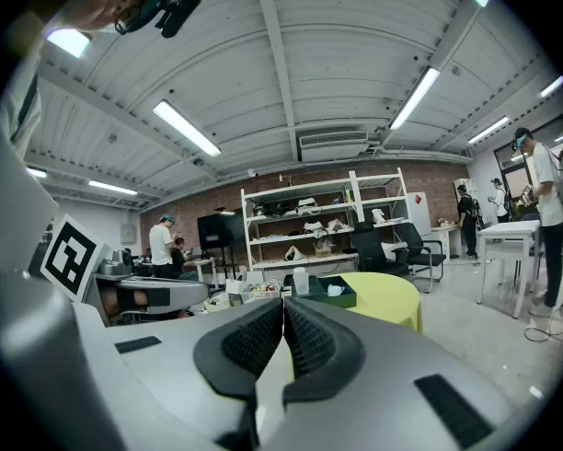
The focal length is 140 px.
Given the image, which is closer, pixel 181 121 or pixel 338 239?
pixel 181 121

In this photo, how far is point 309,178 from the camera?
126.03 inches

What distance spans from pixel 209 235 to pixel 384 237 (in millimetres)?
4061

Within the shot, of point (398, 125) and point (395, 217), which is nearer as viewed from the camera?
point (398, 125)

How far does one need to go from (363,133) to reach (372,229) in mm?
1878

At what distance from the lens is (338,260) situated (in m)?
2.914

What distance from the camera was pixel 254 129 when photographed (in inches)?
90.45

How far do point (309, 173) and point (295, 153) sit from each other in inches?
22.79

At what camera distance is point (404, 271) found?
4.586 feet

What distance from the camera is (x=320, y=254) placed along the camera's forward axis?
7.719ft

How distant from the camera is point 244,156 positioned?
308.7 centimetres

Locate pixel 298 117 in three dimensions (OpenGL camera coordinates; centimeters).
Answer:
(28.9, 191.4, -212.6)

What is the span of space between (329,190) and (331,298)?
2797 mm

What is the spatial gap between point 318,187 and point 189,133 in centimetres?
239.8

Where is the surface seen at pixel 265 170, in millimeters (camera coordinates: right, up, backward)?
(-390, 1323, -3258)

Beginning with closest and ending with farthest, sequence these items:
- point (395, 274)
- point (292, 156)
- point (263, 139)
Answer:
point (395, 274) < point (263, 139) < point (292, 156)

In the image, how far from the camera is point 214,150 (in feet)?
7.269

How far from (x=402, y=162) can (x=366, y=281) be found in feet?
13.121

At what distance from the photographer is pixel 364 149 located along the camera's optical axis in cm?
262.6

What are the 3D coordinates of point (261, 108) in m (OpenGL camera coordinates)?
(-0.319, 1.851, -1.843)

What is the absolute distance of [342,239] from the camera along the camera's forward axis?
2901 millimetres

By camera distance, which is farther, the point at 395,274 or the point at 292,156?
the point at 292,156

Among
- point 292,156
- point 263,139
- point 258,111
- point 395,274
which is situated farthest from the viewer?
point 292,156
